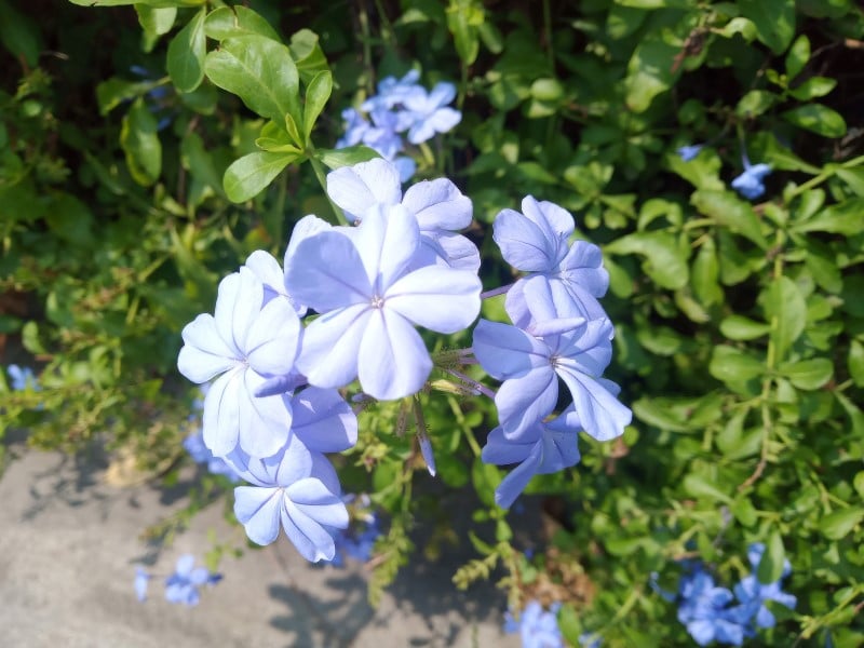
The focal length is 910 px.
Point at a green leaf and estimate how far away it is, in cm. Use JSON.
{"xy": [257, 75], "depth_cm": 15.6}
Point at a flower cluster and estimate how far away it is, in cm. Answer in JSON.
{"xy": [389, 349], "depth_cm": 13.1}
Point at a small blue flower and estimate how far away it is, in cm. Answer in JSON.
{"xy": [188, 581], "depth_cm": 28.3}
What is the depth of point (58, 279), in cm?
27.4
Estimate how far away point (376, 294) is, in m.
0.135
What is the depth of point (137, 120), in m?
0.250
